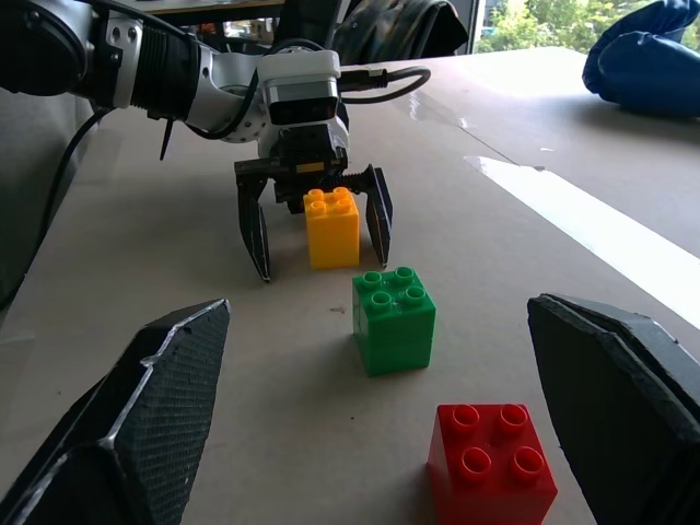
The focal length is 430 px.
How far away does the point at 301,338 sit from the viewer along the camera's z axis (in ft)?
0.743

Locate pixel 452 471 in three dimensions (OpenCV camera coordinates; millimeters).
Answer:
(33, 64, 132)

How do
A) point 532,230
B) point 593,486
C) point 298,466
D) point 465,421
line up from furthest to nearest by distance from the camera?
point 532,230
point 298,466
point 465,421
point 593,486

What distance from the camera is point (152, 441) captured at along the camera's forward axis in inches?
2.53

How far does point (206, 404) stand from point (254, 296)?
170 millimetres

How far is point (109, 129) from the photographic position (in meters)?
0.484

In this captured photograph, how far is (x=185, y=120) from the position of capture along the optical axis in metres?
0.333

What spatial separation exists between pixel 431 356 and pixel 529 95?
1.621 ft

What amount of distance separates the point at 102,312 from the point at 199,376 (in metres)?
0.198

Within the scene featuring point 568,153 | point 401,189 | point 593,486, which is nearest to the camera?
point 593,486

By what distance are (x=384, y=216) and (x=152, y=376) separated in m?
0.224

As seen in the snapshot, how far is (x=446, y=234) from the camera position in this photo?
30.0 cm

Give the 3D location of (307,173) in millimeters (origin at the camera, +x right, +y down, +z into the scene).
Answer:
(-25, -63, 295)

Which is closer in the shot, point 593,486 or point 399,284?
point 593,486

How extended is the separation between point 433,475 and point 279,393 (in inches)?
3.04

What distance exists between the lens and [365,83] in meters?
0.274

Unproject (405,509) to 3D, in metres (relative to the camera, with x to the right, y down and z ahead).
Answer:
(0.022, 0.089, 0.156)

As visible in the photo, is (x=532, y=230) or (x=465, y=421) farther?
(x=532, y=230)

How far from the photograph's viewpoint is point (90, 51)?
0.274 metres

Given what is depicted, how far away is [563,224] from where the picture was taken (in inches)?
12.07

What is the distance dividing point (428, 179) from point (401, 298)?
7.84 inches

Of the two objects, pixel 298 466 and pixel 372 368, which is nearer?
pixel 298 466

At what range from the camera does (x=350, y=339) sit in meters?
0.225
